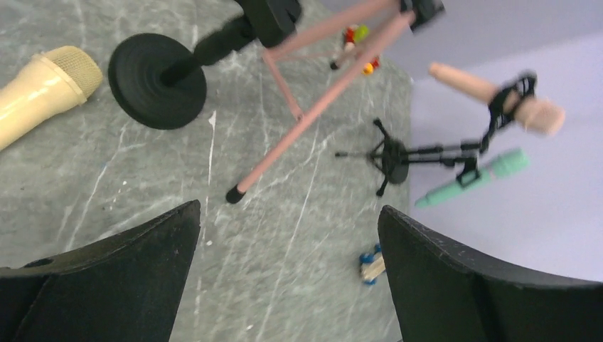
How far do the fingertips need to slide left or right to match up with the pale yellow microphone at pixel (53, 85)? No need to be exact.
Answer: I'd say 20 centimeters to the left.
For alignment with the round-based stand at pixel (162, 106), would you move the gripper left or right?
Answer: Pretty sure it's left.
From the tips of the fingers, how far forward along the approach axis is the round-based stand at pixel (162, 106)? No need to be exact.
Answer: Around 20 centimeters forward.
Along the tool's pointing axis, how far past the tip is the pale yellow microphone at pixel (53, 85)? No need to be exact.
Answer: Close to 14 centimeters.
